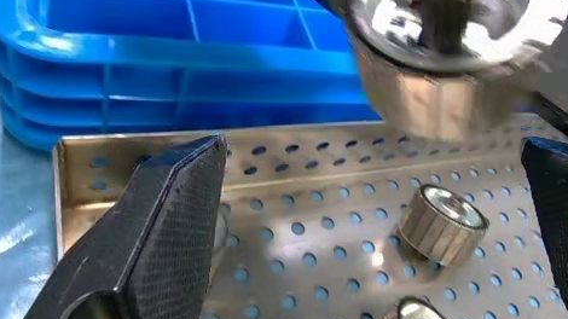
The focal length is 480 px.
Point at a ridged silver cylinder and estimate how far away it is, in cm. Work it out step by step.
Position in the image: (441, 225)
Edge pixels: (409, 208), (476, 245)
Span in pixels = √((476 − 409)² + (245 − 208)²) = 77 px
Physical span ≈ 3.2 cm
Distance from the camera = focal length × physical span / span in pixels = 480 × 3.2 / 77 = 19.9 cm
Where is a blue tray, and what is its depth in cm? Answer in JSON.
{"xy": [237, 50], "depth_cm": 17.9}
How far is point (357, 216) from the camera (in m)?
0.221
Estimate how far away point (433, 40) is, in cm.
7.6
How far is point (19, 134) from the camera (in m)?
0.173
